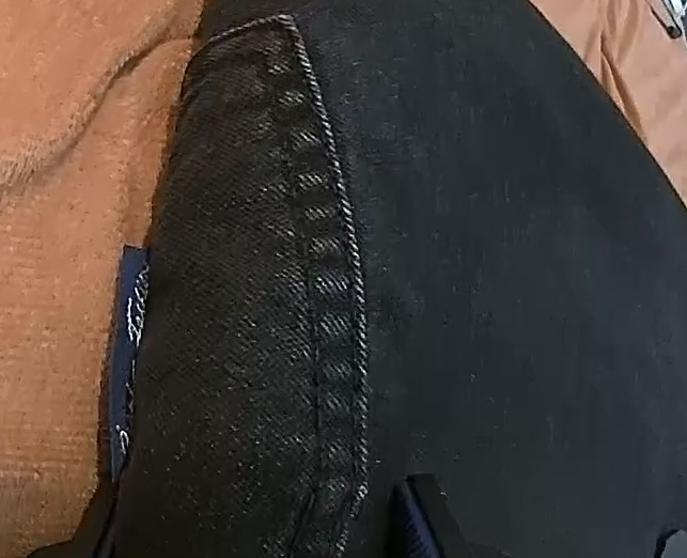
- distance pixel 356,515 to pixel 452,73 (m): 0.103
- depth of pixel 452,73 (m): 0.151
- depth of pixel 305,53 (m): 0.118
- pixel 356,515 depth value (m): 0.100
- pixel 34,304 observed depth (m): 0.093
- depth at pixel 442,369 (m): 0.127
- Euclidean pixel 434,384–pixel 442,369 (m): 0.004
